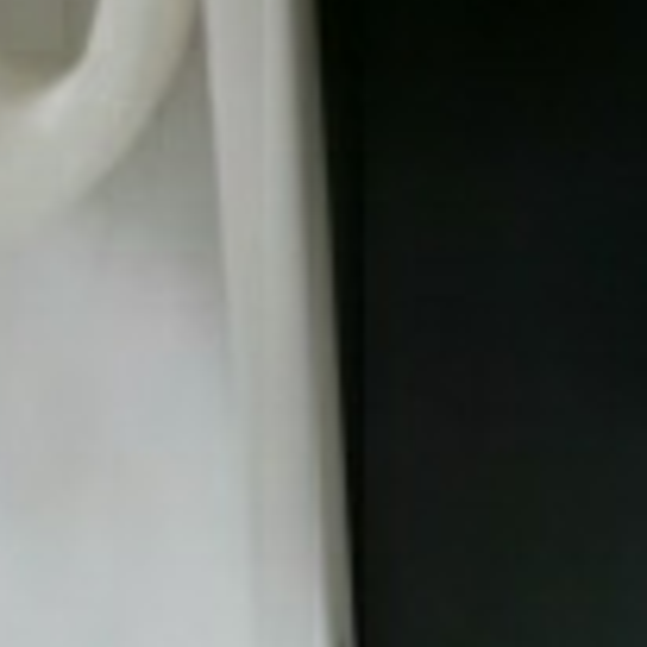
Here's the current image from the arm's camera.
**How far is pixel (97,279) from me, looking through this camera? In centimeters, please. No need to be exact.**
11 centimeters.

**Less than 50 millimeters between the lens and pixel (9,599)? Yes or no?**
No.

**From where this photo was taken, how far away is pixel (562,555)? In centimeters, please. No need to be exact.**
11 centimeters.

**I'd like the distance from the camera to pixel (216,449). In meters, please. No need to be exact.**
0.11 meters.

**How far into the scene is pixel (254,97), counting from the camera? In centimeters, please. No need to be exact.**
8 centimeters.

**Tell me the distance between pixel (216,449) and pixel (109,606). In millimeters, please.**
17 millimeters.

